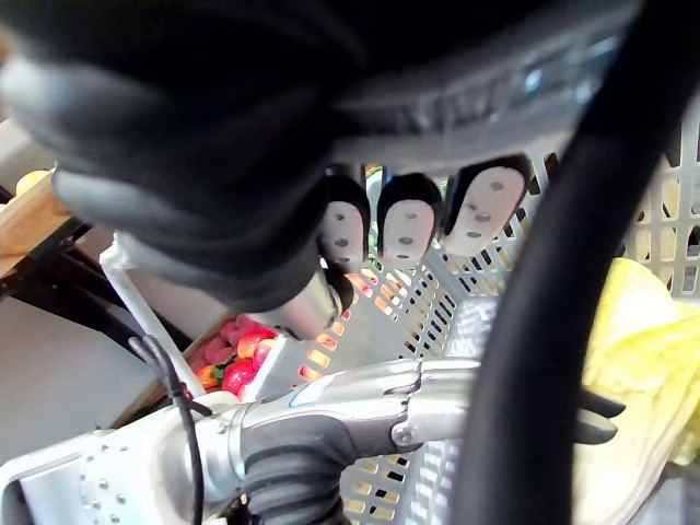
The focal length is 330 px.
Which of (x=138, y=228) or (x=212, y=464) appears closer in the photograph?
(x=138, y=228)

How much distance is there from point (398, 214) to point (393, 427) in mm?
101

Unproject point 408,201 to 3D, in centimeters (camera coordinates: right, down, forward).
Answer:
(1.9, -2.1, 9.3)

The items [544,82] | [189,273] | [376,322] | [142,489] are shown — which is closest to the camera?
[544,82]

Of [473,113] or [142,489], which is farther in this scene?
[142,489]

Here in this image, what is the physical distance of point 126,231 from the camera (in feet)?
0.221

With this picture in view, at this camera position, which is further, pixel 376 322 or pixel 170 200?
pixel 376 322

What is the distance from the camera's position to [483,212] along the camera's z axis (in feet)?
0.318

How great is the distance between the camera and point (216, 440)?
6.61 inches

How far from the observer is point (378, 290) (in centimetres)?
32.4

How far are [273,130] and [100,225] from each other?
0.042 meters

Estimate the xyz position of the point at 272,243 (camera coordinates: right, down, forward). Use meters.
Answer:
(-0.015, -0.007, 0.074)

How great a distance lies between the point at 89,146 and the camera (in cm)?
5.2

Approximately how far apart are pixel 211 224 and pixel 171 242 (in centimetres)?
1.1

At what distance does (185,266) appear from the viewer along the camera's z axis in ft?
0.249

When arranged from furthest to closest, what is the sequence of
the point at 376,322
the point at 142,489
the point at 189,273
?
the point at 376,322
the point at 142,489
the point at 189,273

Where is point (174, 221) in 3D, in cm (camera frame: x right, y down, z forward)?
(-3.2, -1.0, 6.4)

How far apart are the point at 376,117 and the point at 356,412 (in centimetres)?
13.1

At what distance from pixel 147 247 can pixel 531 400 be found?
8.0cm

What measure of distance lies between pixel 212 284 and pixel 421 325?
321 millimetres

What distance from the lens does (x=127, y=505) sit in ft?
0.517

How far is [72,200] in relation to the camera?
6.3 centimetres

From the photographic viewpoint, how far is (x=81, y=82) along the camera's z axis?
0.045 metres
